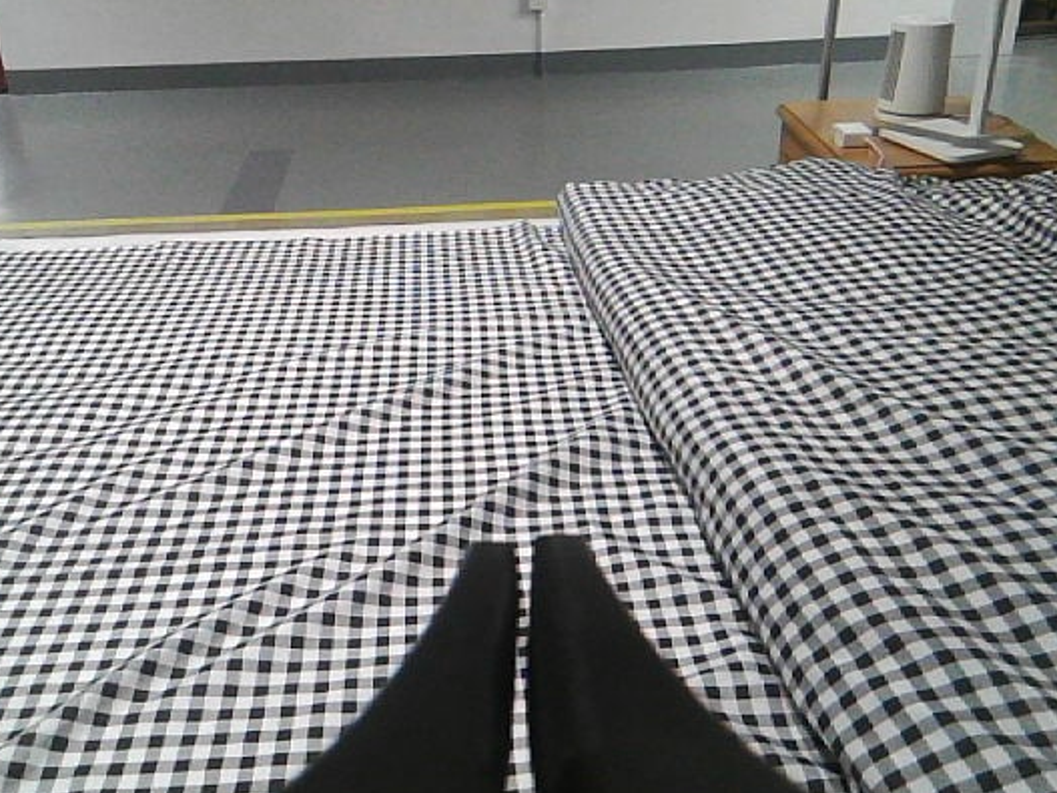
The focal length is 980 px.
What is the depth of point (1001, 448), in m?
0.776
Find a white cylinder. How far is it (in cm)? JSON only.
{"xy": [919, 51], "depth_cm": 188.5}
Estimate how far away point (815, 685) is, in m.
0.625
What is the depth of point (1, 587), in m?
0.796
